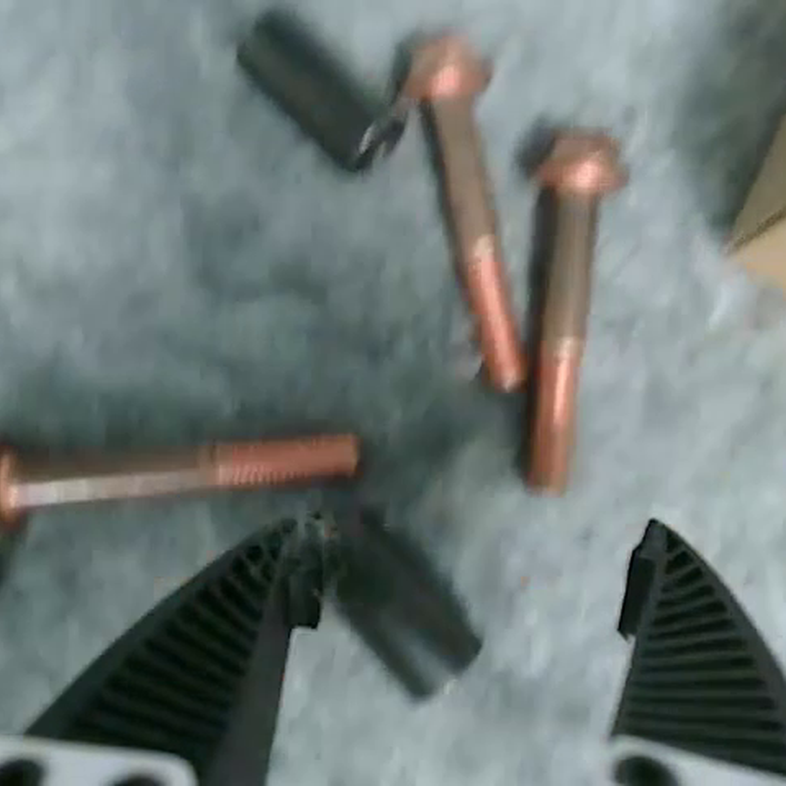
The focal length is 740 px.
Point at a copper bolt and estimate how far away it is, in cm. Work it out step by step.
Position in the image: (583, 171)
Edges: (529, 451), (590, 131)
Size in the image = √((590 − 529)² + (451 − 131)²) = 326 px
Actual size ≈ 6.4 cm
Distance = focal length × actual size ÷ size in the image = 740 × 6.4 ÷ 326 = 14.5 cm
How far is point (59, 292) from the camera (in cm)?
14.8
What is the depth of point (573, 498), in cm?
14.6
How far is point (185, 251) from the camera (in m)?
0.15
